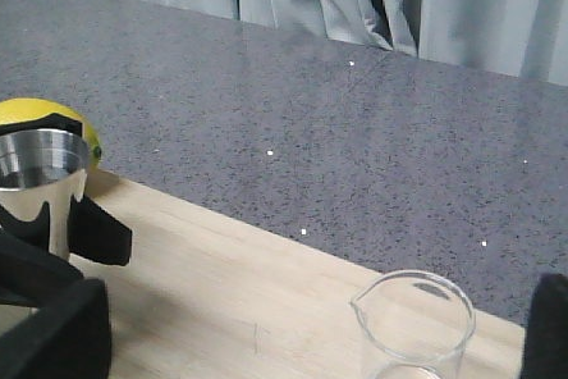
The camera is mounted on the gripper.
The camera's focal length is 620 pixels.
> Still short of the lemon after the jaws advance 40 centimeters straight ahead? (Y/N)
N.
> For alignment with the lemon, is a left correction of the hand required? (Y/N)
Y.
